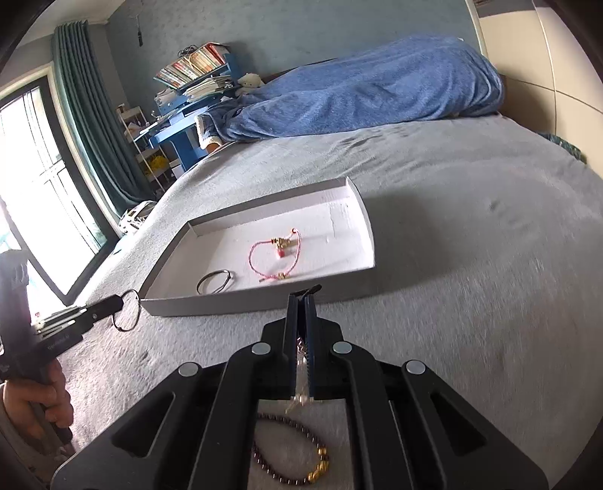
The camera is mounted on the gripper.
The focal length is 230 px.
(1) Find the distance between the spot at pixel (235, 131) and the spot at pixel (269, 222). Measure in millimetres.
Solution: About 788 millimetres
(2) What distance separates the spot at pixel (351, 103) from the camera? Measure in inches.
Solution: About 29.7 inches
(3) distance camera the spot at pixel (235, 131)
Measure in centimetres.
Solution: About 93.0 centimetres
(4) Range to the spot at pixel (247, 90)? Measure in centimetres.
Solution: About 135.2 centimetres
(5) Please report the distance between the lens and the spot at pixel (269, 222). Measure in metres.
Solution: About 0.357 metres
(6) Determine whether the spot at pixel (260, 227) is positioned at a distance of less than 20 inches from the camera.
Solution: Yes
